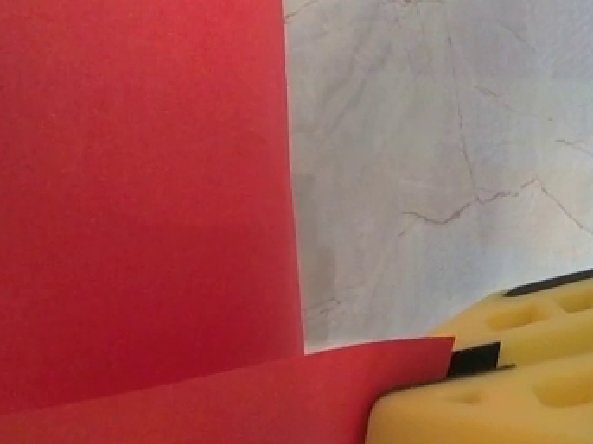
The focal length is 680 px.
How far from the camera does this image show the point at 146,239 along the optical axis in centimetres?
9.8

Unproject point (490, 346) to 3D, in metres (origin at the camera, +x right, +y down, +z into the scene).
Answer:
(0.031, 0.020, 0.106)

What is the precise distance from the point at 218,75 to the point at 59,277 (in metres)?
0.038

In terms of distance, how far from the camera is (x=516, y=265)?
198mm

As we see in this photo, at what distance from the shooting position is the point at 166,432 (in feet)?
0.271

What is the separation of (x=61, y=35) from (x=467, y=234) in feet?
0.383

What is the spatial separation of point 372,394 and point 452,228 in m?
0.077

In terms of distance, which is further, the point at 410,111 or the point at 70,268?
the point at 410,111

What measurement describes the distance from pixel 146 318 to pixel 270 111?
39mm

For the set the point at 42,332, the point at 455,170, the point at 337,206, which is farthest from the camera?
the point at 455,170

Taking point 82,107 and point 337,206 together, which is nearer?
point 82,107

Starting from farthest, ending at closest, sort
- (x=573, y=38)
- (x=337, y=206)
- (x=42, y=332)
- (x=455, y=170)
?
(x=573, y=38) → (x=455, y=170) → (x=337, y=206) → (x=42, y=332)

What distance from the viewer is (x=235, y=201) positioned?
10.9 centimetres

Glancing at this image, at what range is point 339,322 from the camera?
0.457ft

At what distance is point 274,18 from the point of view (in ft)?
0.371

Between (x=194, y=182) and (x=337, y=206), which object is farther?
(x=337, y=206)

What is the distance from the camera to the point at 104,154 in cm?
9.1

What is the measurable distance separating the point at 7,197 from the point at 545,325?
8.2 cm

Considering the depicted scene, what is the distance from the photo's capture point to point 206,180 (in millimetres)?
105

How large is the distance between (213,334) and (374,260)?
4.8 centimetres

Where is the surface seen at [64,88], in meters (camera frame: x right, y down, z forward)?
(-0.029, -0.016, 0.086)

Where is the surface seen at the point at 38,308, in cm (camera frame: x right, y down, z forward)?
(-3.3, 1.1, 8.7)

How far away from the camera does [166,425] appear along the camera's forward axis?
8.2cm
